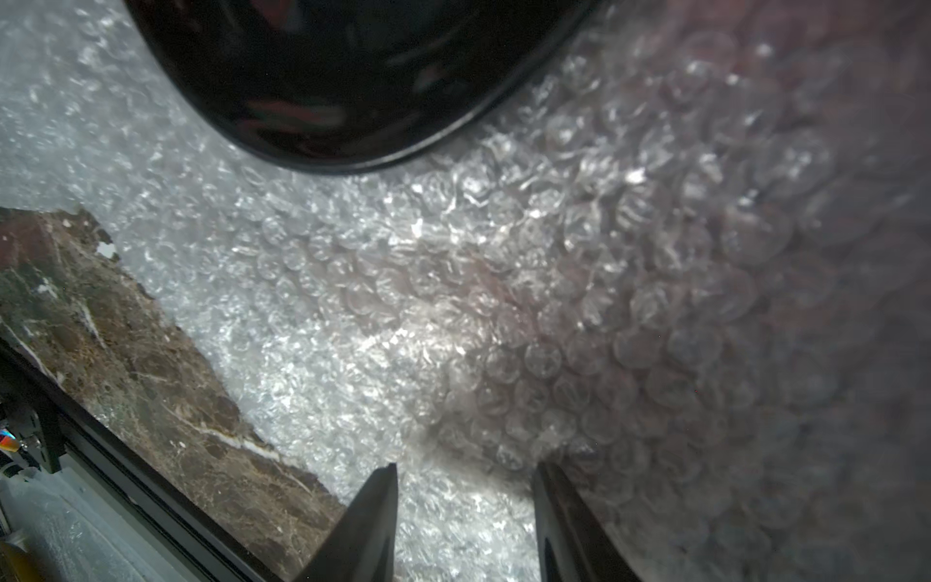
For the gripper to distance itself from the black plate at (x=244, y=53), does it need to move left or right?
right

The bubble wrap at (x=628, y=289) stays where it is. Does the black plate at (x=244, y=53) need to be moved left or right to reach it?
right

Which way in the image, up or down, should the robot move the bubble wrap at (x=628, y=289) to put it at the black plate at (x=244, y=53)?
up

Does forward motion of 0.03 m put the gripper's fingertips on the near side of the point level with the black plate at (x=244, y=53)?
yes

